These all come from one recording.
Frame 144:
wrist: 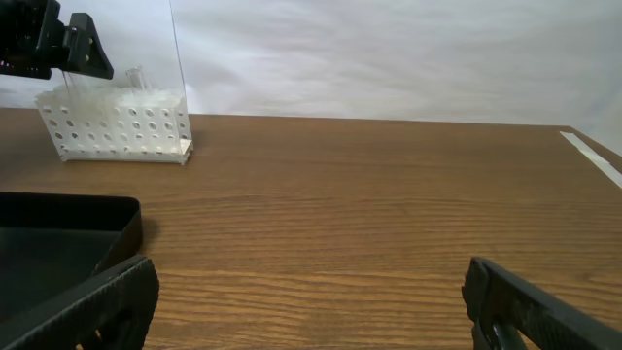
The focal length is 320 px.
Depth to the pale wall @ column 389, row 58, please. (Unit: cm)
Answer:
about 56.5 cm
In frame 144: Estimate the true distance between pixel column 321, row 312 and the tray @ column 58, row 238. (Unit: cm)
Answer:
about 28.2 cm
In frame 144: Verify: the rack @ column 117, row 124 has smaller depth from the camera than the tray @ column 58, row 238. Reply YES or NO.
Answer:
NO
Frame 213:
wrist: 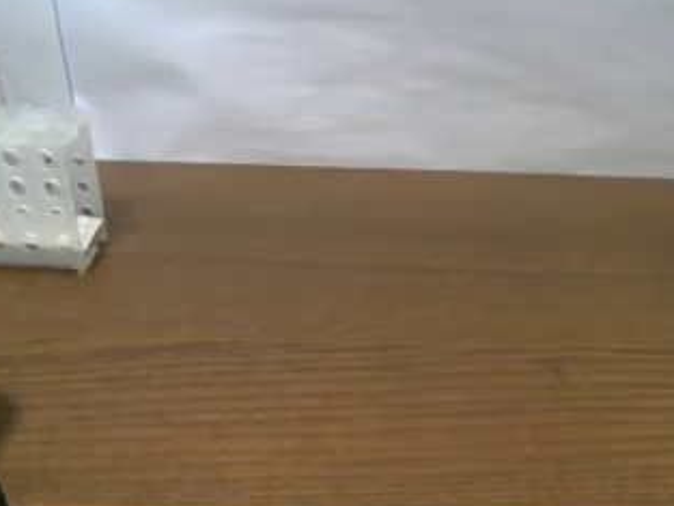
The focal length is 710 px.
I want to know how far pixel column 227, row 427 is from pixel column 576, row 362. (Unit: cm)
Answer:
about 20.0 cm
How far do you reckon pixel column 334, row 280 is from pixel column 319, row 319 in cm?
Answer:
about 4.6 cm
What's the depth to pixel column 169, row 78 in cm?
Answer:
about 59.5 cm
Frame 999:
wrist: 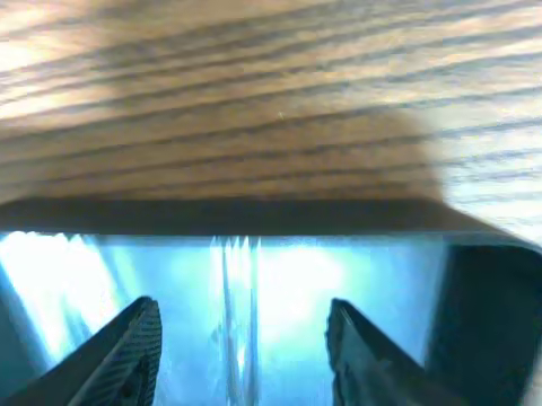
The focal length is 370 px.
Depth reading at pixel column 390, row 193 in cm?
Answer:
about 12.8 cm
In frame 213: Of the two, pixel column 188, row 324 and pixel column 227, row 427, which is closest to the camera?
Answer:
pixel column 227, row 427
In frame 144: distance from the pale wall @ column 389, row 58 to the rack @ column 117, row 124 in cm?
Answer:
about 44.8 cm
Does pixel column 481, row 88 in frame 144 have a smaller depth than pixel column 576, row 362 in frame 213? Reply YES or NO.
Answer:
NO
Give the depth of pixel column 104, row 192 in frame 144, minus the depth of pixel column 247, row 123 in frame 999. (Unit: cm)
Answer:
28.3 cm
